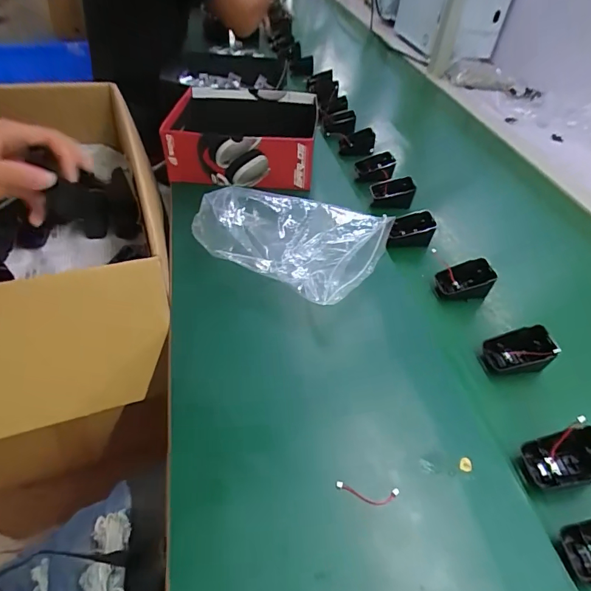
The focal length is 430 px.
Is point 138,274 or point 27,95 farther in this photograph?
point 27,95

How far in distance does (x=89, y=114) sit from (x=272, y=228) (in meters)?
0.436

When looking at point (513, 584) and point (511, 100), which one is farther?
point (511, 100)

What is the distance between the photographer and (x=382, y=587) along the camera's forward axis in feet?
1.042

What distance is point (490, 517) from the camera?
35.5cm

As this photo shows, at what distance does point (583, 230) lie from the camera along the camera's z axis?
1016 millimetres

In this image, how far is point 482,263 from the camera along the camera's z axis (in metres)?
0.562

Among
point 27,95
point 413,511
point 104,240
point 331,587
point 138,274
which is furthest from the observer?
point 27,95

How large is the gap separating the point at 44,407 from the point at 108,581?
20.5 cm

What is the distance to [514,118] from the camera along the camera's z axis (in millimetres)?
1055

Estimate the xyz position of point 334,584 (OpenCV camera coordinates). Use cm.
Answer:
(2.9, 21.4, 31.8)

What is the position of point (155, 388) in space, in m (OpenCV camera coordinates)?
(-0.173, 0.115, 0.531)

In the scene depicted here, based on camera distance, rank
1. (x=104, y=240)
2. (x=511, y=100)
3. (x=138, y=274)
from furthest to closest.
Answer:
(x=511, y=100) > (x=104, y=240) > (x=138, y=274)

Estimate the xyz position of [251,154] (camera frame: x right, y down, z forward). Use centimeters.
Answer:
(-6.8, -21.7, 66.1)

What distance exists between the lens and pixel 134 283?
1.514ft

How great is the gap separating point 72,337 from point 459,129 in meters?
1.126

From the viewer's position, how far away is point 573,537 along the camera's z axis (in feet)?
1.138

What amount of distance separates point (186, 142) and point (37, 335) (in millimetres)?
344

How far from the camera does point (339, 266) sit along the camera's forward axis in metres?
0.520

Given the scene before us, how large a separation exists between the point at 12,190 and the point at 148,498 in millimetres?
327

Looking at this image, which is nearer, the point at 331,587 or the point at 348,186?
the point at 331,587

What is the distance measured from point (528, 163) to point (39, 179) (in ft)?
3.792

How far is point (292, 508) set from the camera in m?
0.353
